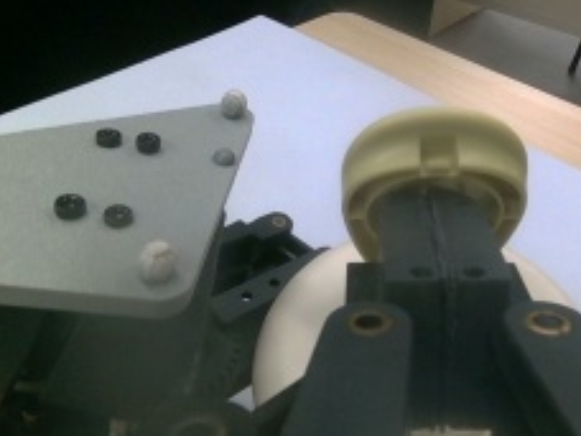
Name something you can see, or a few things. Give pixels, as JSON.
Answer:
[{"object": "yellow knob", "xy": [434, 149]}]

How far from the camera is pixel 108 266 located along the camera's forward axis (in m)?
0.083

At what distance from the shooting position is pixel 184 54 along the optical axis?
0.486 metres

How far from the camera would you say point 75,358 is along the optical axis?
10.3 centimetres

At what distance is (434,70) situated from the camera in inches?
18.59

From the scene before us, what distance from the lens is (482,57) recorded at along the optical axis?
1745mm

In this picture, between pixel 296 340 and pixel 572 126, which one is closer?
pixel 296 340

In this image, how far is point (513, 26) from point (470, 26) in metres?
0.156

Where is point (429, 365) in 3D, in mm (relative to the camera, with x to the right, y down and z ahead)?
(20, 21, 76)

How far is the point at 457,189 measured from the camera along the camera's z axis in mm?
97

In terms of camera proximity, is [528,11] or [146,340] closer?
[146,340]

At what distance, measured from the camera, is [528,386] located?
5.9cm

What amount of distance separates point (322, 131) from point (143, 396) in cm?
29.6

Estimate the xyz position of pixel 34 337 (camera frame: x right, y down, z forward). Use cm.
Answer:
(-4.3, 2.0, 10.2)

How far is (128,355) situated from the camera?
10.2 centimetres

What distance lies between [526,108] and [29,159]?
401 mm

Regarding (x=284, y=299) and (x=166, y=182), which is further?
(x=284, y=299)

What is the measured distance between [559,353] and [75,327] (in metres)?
0.079
